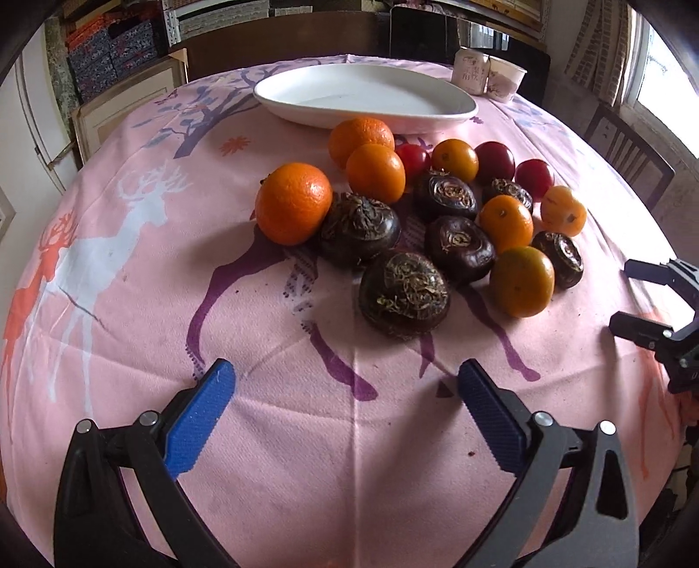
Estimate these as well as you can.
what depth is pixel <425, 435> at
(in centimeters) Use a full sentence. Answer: Pixel <425, 435> sits 9.5 centimeters from the camera.
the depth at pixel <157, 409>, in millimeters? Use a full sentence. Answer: From the lens, pixel <157, 409> is about 96 millimeters away.
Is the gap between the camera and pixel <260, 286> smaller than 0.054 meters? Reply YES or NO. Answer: NO.
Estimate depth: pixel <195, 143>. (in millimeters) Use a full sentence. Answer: The distance between the lens and pixel <195, 143> is 225 millimeters.
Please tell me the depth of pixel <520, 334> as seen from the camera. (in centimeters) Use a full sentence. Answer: The camera sees pixel <520, 334> at a depth of 11.9 centimeters.
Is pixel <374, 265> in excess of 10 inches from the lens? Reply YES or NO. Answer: NO.
